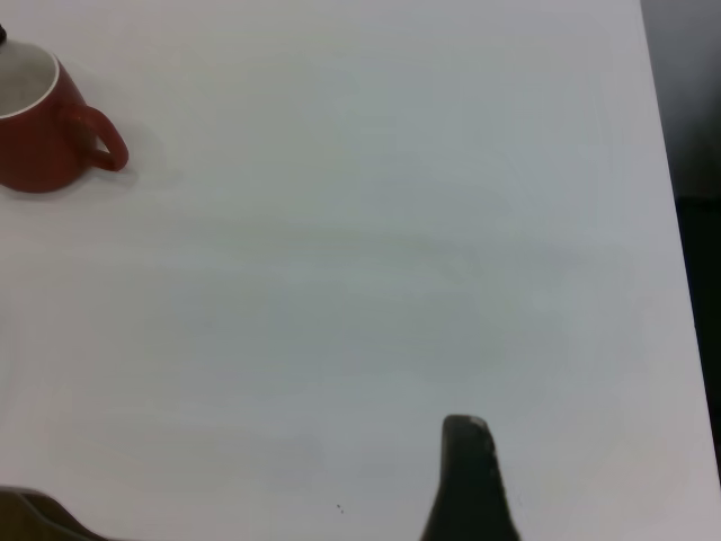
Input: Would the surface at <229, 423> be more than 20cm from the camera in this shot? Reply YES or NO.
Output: YES
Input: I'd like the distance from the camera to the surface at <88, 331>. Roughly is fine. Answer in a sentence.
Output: It's roughly 50cm from the lens.
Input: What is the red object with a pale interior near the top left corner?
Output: A cup or mug
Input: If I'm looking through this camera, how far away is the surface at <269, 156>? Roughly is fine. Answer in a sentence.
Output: I'd estimate 58cm.
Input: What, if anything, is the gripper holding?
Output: Nothing
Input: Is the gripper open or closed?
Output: Open
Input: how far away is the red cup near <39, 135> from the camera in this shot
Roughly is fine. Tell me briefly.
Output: Approximately 50cm.
